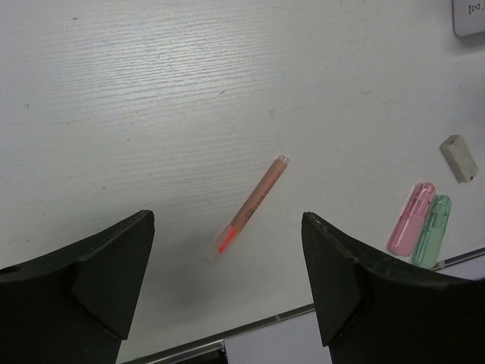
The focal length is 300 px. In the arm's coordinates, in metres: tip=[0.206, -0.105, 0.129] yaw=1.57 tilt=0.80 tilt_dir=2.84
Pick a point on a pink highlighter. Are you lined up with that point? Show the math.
Pink highlighter: at (403, 239)
Where the gripper would land if it went straight down: (191, 186)
Offset right in the image: about 0.228 m
Offset up in the image: about -0.065 m
Image right, in the arm's axes = (cos(yaw), sin(yaw)) = (cos(1.57), sin(1.57)) = (0.001, 1.000)
Image up, in the arm's axes = (-sin(yaw), cos(yaw)) = (-1.000, 0.001)
Move = offset right * image right + offset up * image up = 0.228 * (0.001, 1.000) + (-0.065) * (-1.000, 0.001) = (0.065, 0.228) m
Goal = tip + move = (0.206, -0.105) + (0.065, 0.228) = (0.271, 0.123) m
Distance to move = sqrt(0.065^2 + 0.228^2) = 0.237 m
Lined up (within 0.02 m)? 0.237 >= 0.02, so no
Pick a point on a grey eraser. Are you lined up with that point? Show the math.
Grey eraser: at (453, 148)
Where the gripper would land if it went straight down: (191, 186)
Offset right in the image: about 0.284 m
Offset up in the image: about 0.034 m
Image right, in the arm's axes = (cos(yaw), sin(yaw)) = (cos(1.57), sin(1.57)) = (0.001, 1.000)
Image up, in the arm's axes = (-sin(yaw), cos(yaw)) = (-1.000, 0.001)
Move = offset right * image right + offset up * image up = 0.284 * (0.001, 1.000) + 0.034 * (-1.000, 0.001) = (-0.034, 0.284) m
Goal = tip + move = (0.206, -0.105) + (-0.034, 0.284) = (0.172, 0.179) m
Distance to move = sqrt((-0.034)^2 + 0.284^2) = 0.286 m
Lined up (within 0.02 m)? 0.286 >= 0.02, so no
